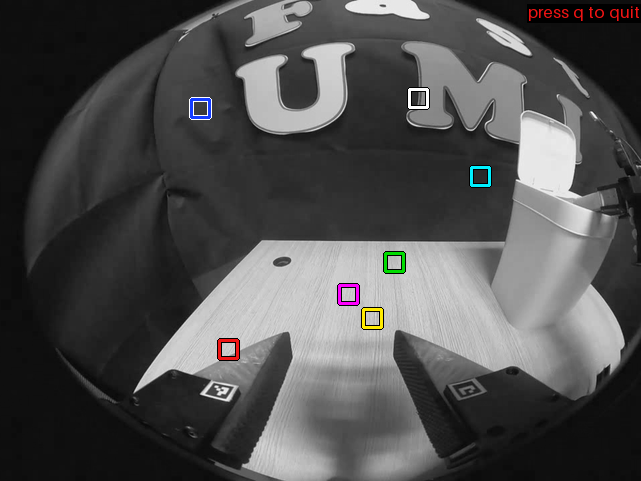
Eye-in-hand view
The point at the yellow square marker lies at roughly 34.7 cm from the camera.
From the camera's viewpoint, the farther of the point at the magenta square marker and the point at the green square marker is the point at the green square marker.
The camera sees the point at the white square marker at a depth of 34.0 cm.
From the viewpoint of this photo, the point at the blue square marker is 40.9 cm away.
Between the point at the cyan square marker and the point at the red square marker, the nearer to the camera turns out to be the point at the red square marker.
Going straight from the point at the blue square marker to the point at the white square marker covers 55.2 cm.
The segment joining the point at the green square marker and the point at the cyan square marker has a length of 34.4 cm.
